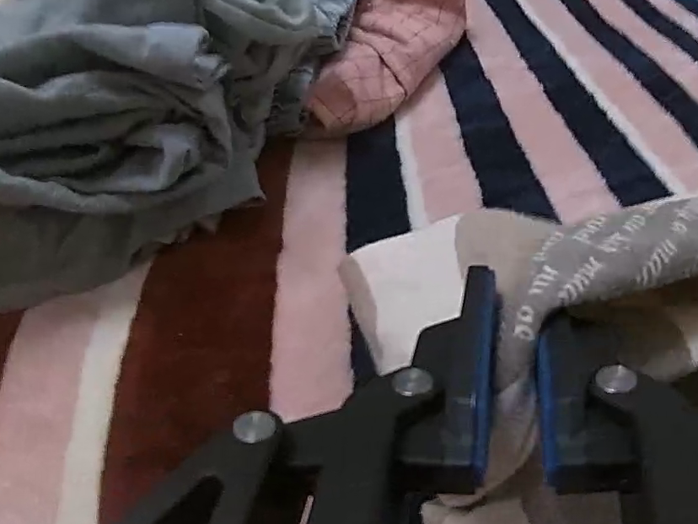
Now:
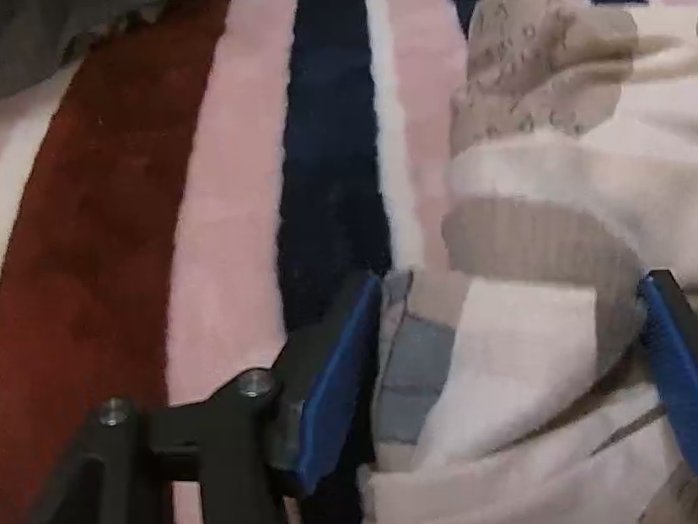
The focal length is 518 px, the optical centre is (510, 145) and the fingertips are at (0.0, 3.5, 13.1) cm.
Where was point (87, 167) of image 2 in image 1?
[172, 377]
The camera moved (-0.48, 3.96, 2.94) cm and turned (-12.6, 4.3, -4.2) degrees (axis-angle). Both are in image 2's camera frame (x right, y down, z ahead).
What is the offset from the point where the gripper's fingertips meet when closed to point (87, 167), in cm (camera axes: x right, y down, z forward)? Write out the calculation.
In image 1: (172, 377)
Lens distortion: too large to triangulate
Depth by eye ~ 13.7 cm
Right of the camera ~ -14.9 cm
Down from the camera ~ 0.8 cm
Offset = (right, down, depth) - fingertips = (-14.9, 0.8, 13.7) - (0.0, 3.5, 13.1) = (-14.9, -2.7, 0.6) cm
Is that point where the fingertips would close? no
